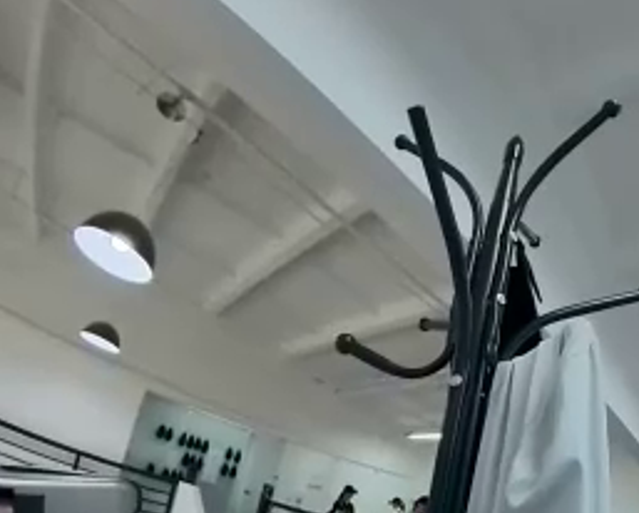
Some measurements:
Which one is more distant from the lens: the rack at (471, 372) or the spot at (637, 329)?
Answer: the spot at (637, 329)
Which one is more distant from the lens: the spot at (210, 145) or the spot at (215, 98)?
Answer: the spot at (210, 145)
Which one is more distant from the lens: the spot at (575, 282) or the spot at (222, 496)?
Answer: the spot at (222, 496)
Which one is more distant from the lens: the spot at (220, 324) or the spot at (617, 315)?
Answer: the spot at (220, 324)
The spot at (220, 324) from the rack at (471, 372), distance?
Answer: 6.38 m
